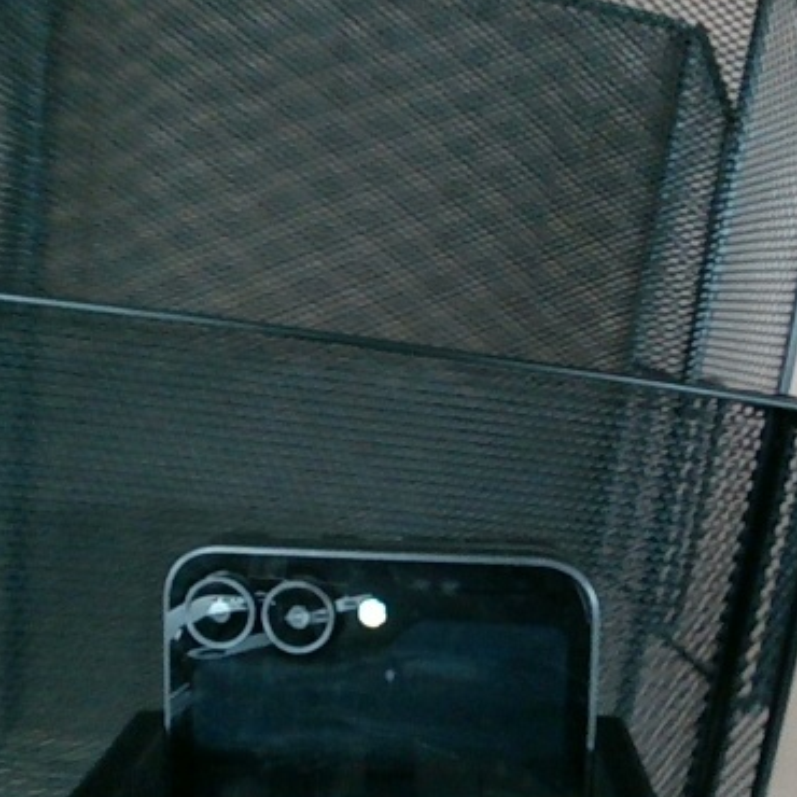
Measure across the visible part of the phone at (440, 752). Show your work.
Real size ~ 6.9 cm
Opposite edges: (171, 752), (591, 752)
Apparent size = 591 - 171 = 420 px
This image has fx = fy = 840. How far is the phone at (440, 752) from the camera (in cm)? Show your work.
Depth = focal length * real size / apparent size = 840 * 6.9 / 420 = 13.8 cm
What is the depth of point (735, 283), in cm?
26.0
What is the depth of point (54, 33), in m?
0.294
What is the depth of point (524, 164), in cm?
32.6
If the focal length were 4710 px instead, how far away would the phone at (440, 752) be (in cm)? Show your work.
Depth = focal length * real size / apparent size = 4710 * 6.9 / 420 = 77.4 cm
